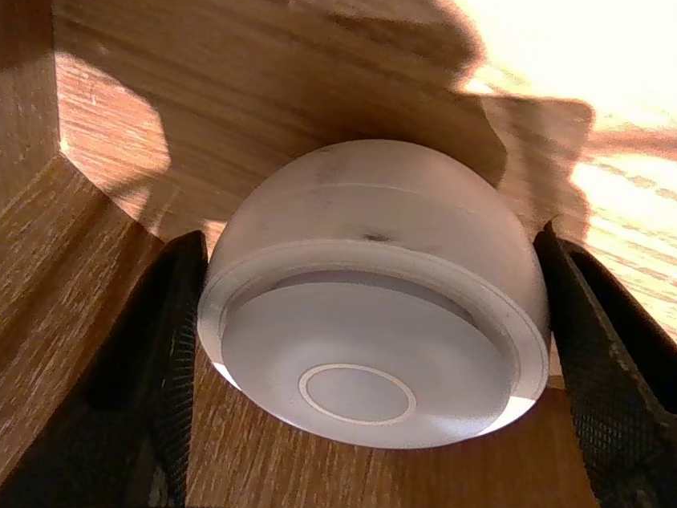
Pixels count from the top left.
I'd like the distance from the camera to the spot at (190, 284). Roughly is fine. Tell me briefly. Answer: 4 inches or so.
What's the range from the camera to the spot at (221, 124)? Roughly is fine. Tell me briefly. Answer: Roughly 6 inches.
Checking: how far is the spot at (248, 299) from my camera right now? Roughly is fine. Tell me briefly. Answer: Roughly 4 inches from the viewpoint.
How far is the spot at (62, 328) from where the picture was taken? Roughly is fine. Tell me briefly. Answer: Approximately 6 inches.
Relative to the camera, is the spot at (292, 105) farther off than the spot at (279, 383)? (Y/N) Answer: Y
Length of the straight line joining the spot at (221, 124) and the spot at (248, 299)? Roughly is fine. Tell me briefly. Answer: Straight line: 3 inches.
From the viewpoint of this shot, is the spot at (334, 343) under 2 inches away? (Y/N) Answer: N
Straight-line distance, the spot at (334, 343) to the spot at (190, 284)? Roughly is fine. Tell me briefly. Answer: Roughly 1 inch in a straight line.
